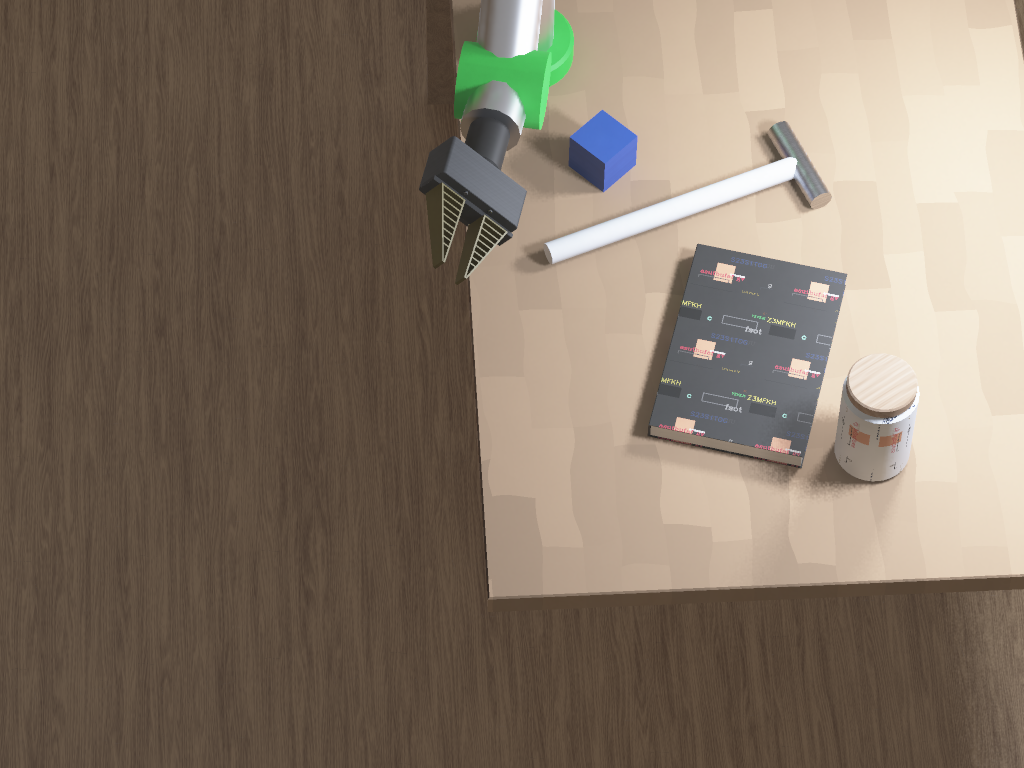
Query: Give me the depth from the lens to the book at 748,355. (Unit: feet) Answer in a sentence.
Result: It's roughly 14.6 feet from the lens.
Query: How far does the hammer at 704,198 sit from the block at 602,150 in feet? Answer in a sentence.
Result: It's about 0.4 feet.
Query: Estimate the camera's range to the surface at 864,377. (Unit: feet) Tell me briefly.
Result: Maybe 14.1 feet.
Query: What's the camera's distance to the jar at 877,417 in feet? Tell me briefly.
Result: 14.1 feet from the camera.
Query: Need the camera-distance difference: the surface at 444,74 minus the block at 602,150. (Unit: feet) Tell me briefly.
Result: Close to 3.4 feet.
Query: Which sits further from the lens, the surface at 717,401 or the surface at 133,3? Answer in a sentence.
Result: The surface at 133,3, it's more distant.
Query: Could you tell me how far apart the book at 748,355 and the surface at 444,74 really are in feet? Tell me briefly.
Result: Just about 4.2 feet.
